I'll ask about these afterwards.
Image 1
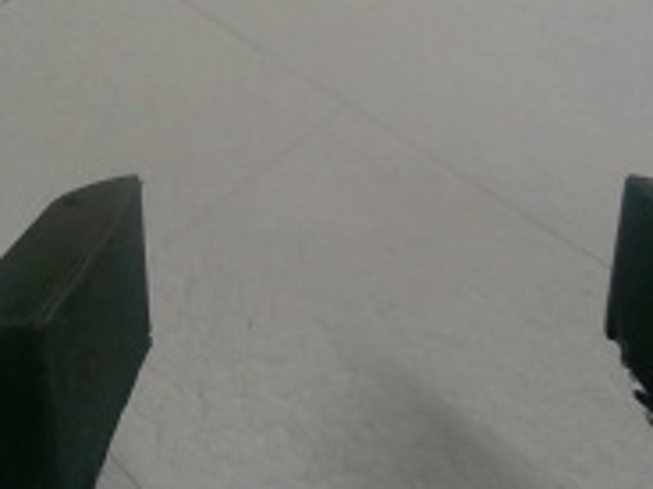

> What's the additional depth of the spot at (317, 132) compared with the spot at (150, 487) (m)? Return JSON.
{"answer_m": 0.048}
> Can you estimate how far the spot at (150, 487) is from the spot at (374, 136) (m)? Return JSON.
{"answer_m": 0.090}
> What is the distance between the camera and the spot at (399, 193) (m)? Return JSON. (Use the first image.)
{"answer_m": 0.168}
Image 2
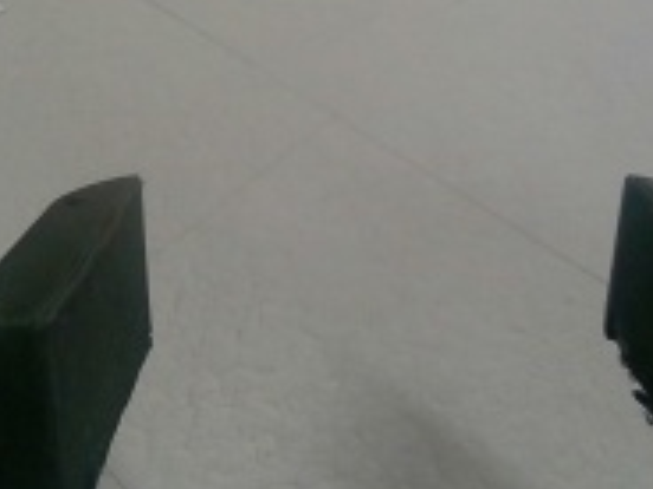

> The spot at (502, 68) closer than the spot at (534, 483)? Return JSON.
{"answer": false}
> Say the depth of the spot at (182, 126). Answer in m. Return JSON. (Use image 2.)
{"answer_m": 0.184}
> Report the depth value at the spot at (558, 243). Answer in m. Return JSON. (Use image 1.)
{"answer_m": 0.160}
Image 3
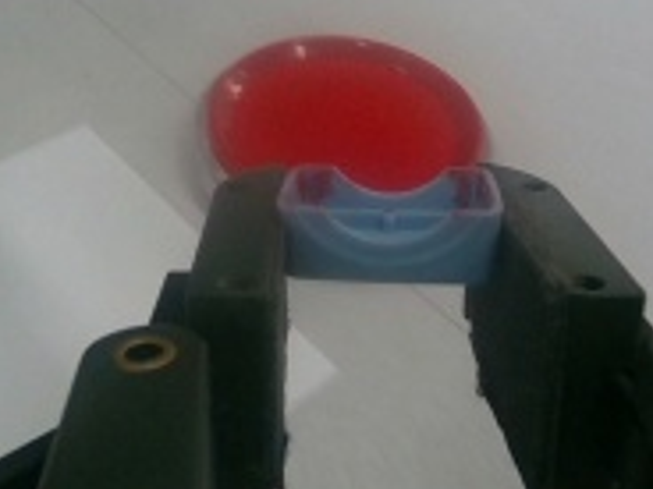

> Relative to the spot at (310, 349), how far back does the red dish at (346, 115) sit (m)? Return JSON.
{"answer_m": 0.037}
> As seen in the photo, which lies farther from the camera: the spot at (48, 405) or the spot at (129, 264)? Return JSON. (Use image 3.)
{"answer": "spot at (129, 264)"}
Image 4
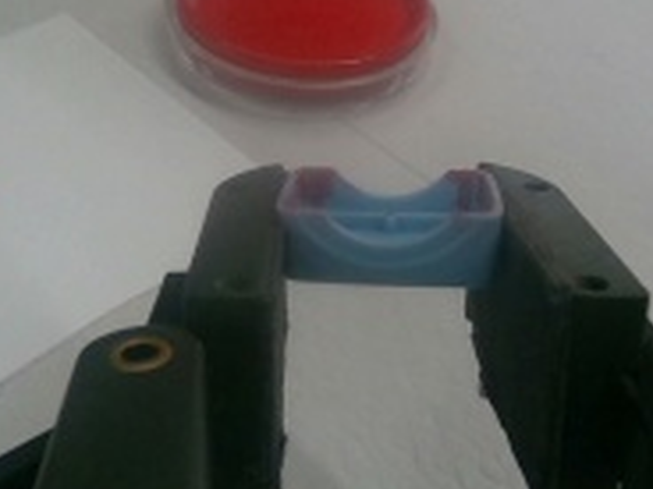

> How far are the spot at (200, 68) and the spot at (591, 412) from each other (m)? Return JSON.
{"answer_m": 0.166}
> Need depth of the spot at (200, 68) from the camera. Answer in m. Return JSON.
{"answer_m": 0.212}
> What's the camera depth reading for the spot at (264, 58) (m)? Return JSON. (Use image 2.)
{"answer_m": 0.200}
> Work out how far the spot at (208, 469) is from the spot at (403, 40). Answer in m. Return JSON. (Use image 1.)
{"answer_m": 0.119}
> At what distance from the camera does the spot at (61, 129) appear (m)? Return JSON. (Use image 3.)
{"answer_m": 0.215}
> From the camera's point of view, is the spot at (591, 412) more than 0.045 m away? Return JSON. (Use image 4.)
{"answer": true}
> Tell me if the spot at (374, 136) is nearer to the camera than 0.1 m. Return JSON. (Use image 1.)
{"answer": false}
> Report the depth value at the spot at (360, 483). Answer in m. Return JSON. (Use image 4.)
{"answer_m": 0.144}
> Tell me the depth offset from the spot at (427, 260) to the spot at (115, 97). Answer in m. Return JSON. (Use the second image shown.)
{"answer_m": 0.028}
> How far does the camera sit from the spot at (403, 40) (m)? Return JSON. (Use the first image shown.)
{"answer_m": 0.198}
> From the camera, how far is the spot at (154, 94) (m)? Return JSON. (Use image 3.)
{"answer_m": 0.229}
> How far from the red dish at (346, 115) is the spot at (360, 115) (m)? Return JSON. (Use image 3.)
{"answer_m": 0.004}
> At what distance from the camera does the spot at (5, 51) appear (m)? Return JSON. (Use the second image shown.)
{"answer_m": 0.201}
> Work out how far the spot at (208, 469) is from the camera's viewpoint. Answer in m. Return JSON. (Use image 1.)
{"answer_m": 0.132}
